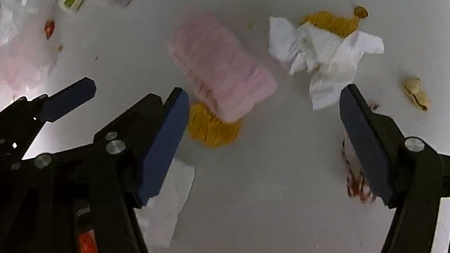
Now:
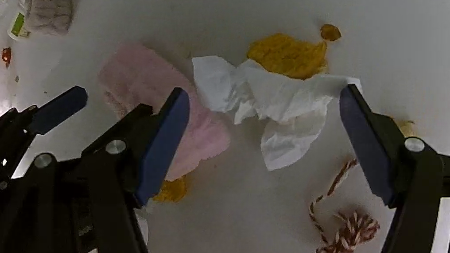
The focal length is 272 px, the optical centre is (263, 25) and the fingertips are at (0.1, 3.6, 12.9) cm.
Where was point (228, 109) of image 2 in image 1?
[288, 59]
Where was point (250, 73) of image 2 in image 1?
[309, 30]
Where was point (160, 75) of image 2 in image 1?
[223, 41]
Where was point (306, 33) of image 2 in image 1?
[343, 12]
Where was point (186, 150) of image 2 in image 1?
[240, 97]
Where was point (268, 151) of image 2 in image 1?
[314, 94]
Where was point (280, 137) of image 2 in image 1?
[324, 82]
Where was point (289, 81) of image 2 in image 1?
[335, 38]
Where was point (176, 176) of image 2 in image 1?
[234, 119]
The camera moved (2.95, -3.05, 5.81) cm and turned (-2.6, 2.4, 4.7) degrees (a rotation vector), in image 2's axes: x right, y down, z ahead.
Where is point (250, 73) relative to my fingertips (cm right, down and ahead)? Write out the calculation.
Same point in image 1: (309, 30)
Lens distortion: small
Without the rotation = (309, 30) rotated by (2.6, -2.4, -4.7) degrees = (297, 14)
Shift in y = 14 − 73 = -59 px
Pixels from centre = 14 − 25 = -11 px
Depth = (focal length × move down − pixels from centre × move ahead) ÷ shift = (272 × (-3.05) − (-11) × 5.81) ÷ (-59) = (-829.6 − (-63.91)) ÷ (-59) = -765.69 ÷ (-59) = 13.0 cm
Right of the camera = (x − centre x) × depth ÷ focal length = (250 − 263) × 13.0 ÷ 272 = -0.6 cm
Down from the camera = (y − centre y) × depth ÷ focal length = (73 − 25) × 13.0 ÷ 272 = 2.3 cm
From the fingertips = (right, down, depth) − fingertips = (-0.6, 2.3, 13.0) − (0.1, 3.6, 12.9) = (-0.7, -1.3, 0.1) cm
Between the fingers? maybe
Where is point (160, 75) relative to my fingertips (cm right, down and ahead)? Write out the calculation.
Same point in image 1: (223, 41)
Lens distortion: too large to triangulate
Depth by eye ≈ 15.7 cm
Right of the camera ≈ -6.4 cm
Down from the camera ≈ 3.1 cm
From the fingertips = (right, down, depth) − fingertips = (-6.4, 3.1, 15.7) − (0.1, 3.6, 12.9) = (-6.5, -0.5, 2.8) cm
Between the fingers? no
